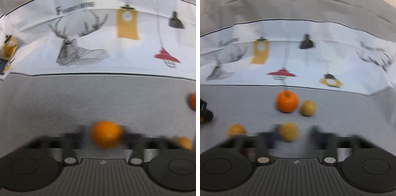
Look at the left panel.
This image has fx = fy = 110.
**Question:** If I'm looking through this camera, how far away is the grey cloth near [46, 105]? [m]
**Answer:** Roughly 0.188 m.

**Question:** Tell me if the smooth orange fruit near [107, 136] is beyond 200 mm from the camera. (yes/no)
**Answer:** No.

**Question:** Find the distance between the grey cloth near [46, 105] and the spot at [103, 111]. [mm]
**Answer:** Roughly 102 mm.

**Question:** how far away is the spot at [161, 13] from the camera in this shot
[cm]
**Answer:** Roughly 23.1 cm.

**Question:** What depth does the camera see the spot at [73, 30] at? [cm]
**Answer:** Roughly 27.9 cm.

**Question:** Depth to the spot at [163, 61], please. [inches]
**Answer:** Roughly 9.0 in.

